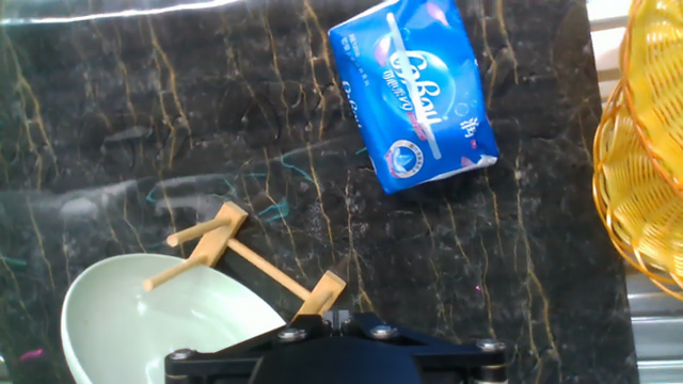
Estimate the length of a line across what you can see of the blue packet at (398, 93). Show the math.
Physical span ≈ 10.2 cm
Endpoints: (352, 107), (478, 72)
Apparent span = √((478 − 352)² + (107 − 72)²) = 131 px
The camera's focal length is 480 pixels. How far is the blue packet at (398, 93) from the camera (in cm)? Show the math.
Depth = focal length × physical span / apparent span = 480 × 10.2 / 131 = 37.4 cm
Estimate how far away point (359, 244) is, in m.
0.44
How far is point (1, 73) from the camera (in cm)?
47.9
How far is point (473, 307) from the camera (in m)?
0.43
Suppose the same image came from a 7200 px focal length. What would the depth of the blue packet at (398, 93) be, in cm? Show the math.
Depth = focal length × physical span / apparent span = 7200 × 10.2 / 131 = 560.6 cm
